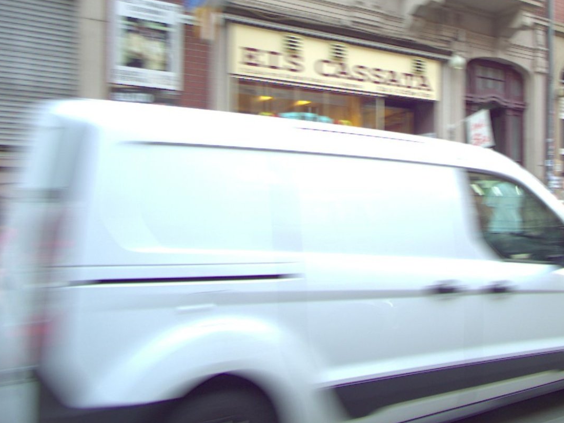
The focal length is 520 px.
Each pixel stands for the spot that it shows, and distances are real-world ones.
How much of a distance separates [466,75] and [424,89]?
1.24 m

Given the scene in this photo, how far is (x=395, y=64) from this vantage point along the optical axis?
7733 millimetres

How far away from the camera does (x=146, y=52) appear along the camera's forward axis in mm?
6093

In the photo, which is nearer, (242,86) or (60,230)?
(60,230)

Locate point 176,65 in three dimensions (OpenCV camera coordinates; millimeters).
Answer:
(-1254, -1682, 6246)

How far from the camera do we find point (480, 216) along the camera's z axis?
116 inches

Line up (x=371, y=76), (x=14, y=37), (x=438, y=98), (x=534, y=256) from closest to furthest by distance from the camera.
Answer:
(x=534, y=256)
(x=14, y=37)
(x=371, y=76)
(x=438, y=98)

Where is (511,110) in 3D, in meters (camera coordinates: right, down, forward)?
(4.30, -1.81, 9.33)

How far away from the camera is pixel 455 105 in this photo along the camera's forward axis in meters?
8.28

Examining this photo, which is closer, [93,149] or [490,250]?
[93,149]

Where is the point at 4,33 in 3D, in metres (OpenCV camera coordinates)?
(-2.91, -1.81, 5.60)

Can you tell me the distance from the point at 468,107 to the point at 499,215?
6.35m

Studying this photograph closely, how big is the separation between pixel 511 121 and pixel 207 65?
6.16 meters

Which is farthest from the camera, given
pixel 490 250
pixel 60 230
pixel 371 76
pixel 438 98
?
pixel 438 98

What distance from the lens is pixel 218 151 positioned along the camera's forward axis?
2.28 m

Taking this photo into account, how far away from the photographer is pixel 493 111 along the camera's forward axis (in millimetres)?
9362

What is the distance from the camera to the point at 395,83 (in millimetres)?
7705

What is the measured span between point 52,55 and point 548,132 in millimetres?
8377

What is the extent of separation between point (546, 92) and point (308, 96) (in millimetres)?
4713

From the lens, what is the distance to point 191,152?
221cm

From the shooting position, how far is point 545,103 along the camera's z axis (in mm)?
9238

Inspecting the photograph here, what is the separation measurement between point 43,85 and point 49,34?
55cm

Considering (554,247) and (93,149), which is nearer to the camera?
(93,149)
